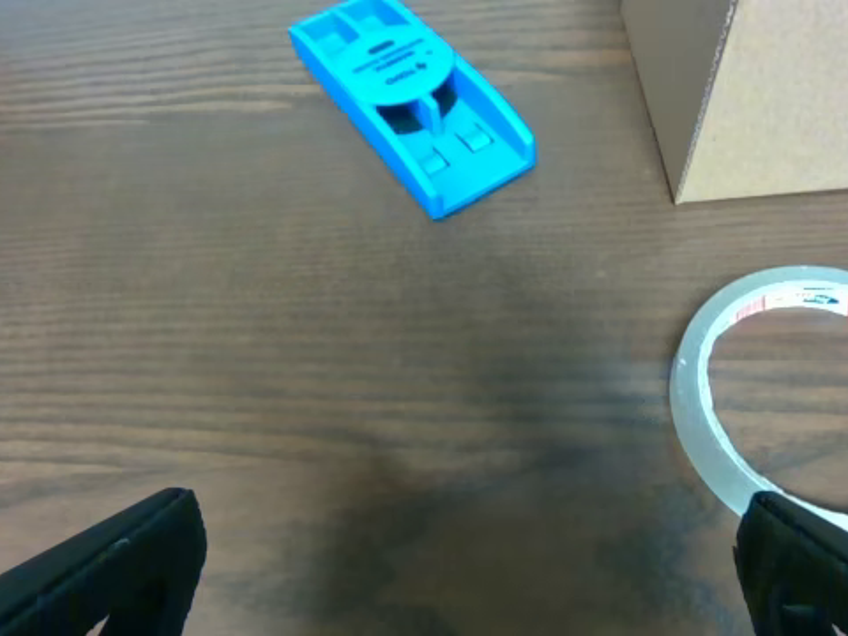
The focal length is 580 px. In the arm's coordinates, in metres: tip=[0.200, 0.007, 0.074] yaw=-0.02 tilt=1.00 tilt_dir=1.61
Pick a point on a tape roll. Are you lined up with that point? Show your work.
Tape roll: at (840, 292)
Where the gripper would land if lowered vertically: (490, 582)
Error right in the picture ≈ 0.120 m
Error up in the picture ≈ 0.087 m
Picture right, in the arm's axes = (cos(yaw), sin(yaw)) = (cos(-0.02), sin(-0.02)) = (1.000, -0.020)
Picture up, in the arm's axes = (-sin(yaw), cos(yaw)) = (0.020, 1.000)
Move = error right * picture right + error up * picture up = 0.120 * (1.000, -0.020) + 0.087 * (0.020, 1.000) = (0.122, 0.085) m
Goal = tip + move = (0.200, 0.007) + (0.122, 0.085) = (0.322, 0.092) m
Distance to move = sqrt(0.122^2 + 0.085^2) = 0.149 m
Lined up (within 0.02 m)? 0.149 >= 0.02, so no
